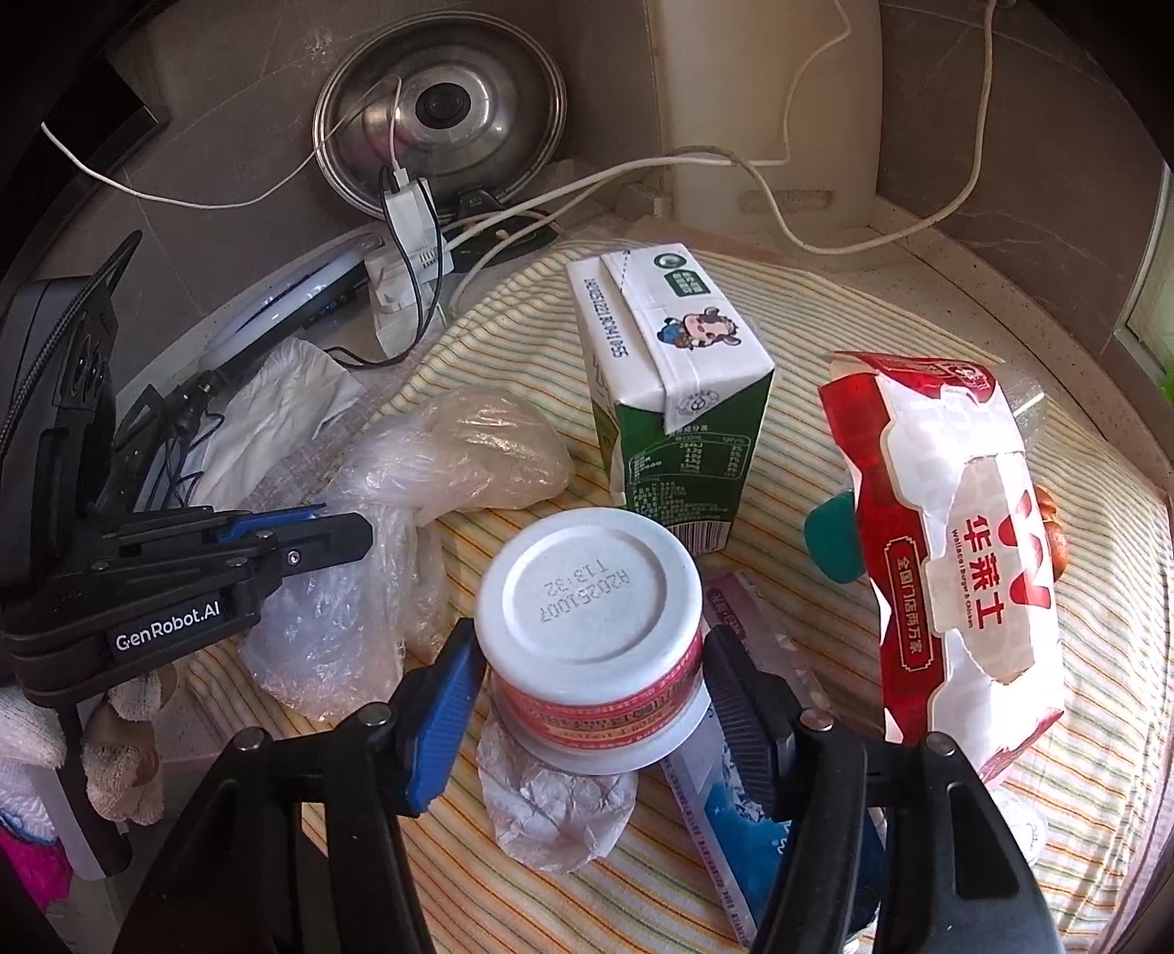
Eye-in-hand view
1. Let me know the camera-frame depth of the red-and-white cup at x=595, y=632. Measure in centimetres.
10 centimetres.
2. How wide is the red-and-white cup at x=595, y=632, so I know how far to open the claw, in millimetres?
I'd say 51 millimetres.
